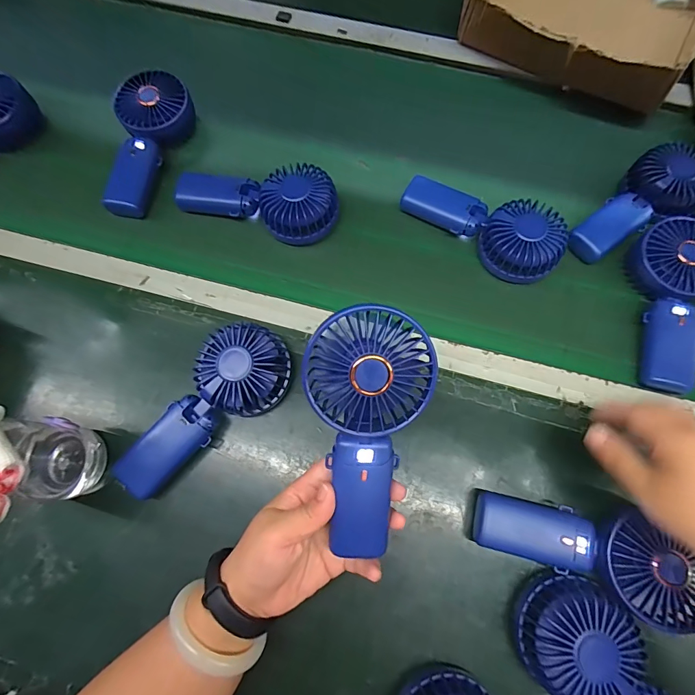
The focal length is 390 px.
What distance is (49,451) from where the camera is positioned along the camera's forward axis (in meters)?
0.342

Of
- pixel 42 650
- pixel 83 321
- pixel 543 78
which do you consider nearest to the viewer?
pixel 42 650

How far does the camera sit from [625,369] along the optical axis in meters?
0.405

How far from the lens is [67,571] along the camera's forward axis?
33.3 cm

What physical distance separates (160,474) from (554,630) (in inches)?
13.42

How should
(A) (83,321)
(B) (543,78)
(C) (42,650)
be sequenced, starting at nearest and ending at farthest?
(C) (42,650)
(A) (83,321)
(B) (543,78)

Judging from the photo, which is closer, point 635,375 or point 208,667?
point 208,667

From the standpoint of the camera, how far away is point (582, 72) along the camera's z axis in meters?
0.484

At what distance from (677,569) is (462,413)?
19.4cm

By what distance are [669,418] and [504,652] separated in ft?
0.761

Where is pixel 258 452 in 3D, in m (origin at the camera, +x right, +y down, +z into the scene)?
(-0.084, 0.099, 0.368)

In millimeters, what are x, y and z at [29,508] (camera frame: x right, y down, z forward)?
(-283, 143, 344)

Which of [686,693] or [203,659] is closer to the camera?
[203,659]

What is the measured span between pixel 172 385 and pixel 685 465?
42.8cm

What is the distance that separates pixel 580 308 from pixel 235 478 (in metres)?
0.404

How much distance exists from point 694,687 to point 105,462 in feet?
1.800

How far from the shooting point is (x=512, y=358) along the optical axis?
1.318 ft

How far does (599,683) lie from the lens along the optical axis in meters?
0.280

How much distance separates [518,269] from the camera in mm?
409

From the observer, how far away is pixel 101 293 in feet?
1.315

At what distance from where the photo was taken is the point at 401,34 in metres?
0.544

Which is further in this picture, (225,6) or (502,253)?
(225,6)

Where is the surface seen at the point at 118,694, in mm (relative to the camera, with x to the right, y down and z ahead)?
(-158, 239, 267)
